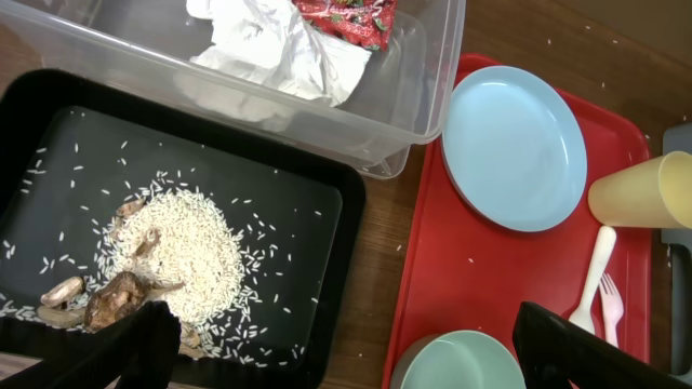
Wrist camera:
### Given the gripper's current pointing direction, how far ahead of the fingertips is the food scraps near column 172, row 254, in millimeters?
159mm

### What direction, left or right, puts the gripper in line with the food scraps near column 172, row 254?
left

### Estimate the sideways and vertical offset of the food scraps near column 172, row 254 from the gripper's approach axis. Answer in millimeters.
139mm left; 93mm down

